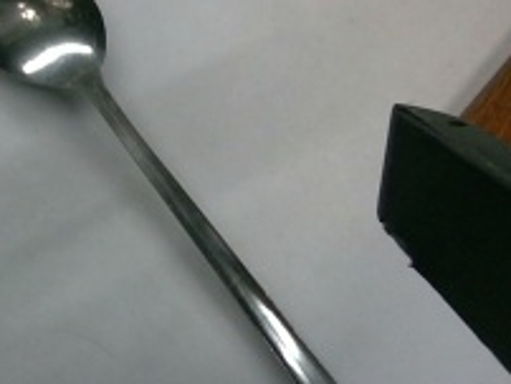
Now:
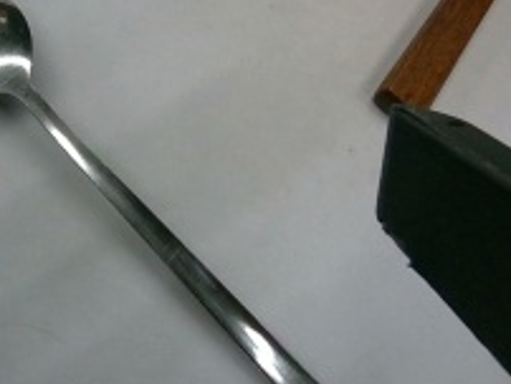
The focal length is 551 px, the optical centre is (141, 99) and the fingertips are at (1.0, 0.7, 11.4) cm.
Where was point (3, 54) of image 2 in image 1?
[68, 42]
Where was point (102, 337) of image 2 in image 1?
[140, 338]
